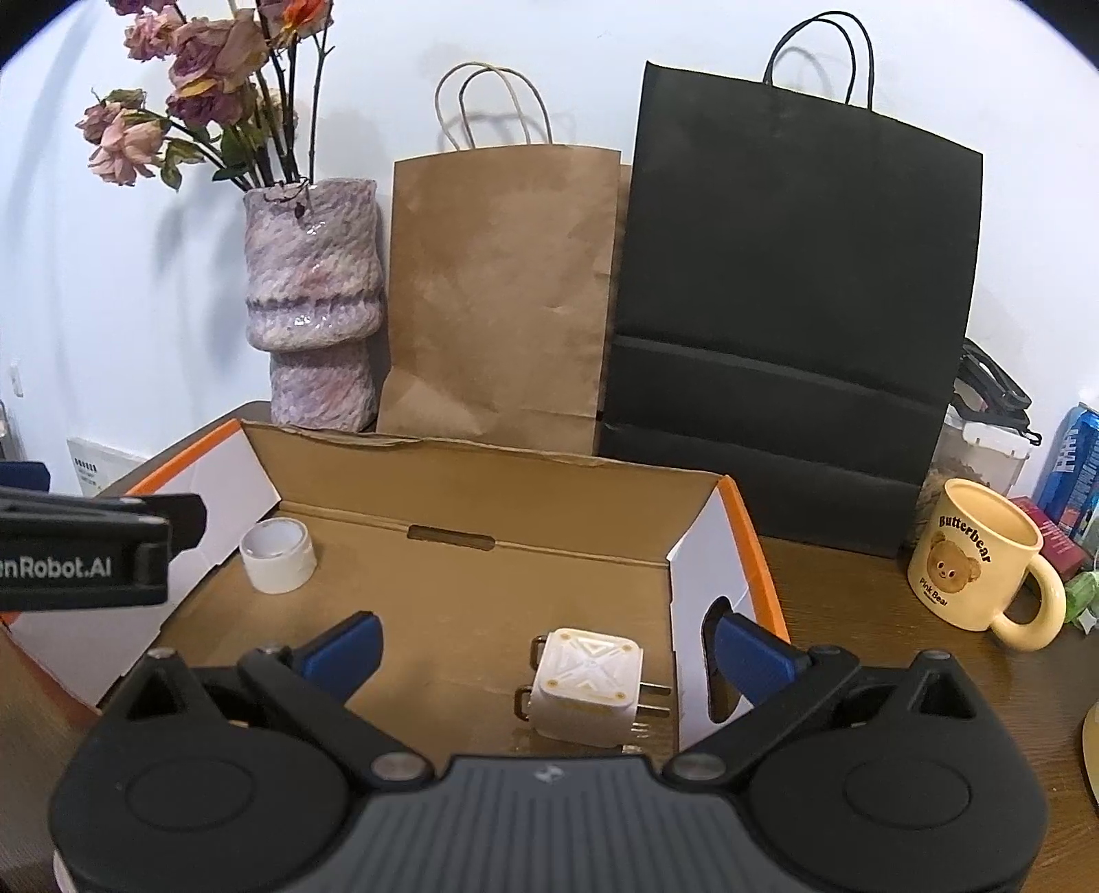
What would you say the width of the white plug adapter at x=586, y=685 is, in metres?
0.042 m.
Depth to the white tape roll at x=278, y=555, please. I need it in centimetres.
25.2 cm.
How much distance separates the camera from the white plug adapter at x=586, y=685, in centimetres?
19.1 cm.
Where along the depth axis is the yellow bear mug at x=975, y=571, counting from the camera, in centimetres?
24.8 cm.
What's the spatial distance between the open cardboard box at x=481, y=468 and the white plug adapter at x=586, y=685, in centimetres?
15.0 cm.
